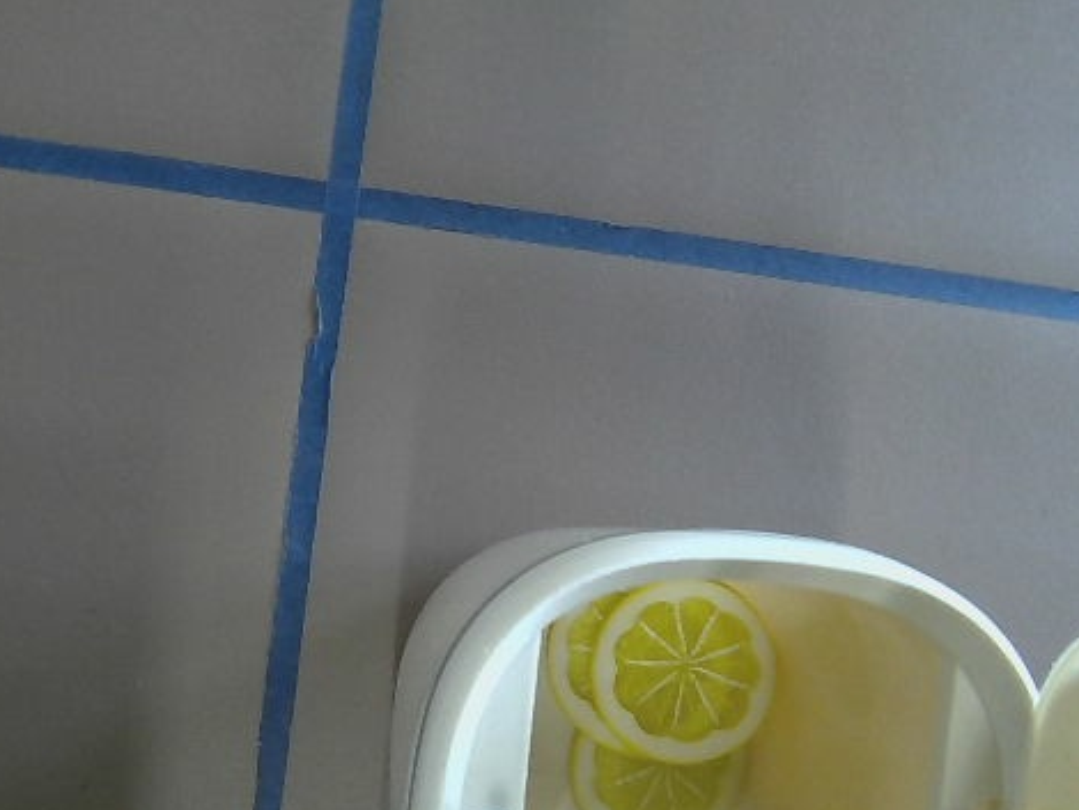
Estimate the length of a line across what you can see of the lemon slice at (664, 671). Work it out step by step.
Physical size ≈ 5.7 cm
Endpoints: (593, 671), (772, 671)
Size in pixels = 772 - 593 = 179 px
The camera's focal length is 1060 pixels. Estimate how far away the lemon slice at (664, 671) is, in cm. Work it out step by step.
Distance = focal length * physical size / size in pixels = 1060 * 5.7 / 179 = 33.8 cm
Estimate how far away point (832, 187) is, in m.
0.349
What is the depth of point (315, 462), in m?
0.340
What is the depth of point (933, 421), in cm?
35.5
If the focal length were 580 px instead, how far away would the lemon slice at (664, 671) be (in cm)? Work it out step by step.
Distance = focal length * physical size / size in pixels = 580 * 5.7 / 179 = 18.5 cm
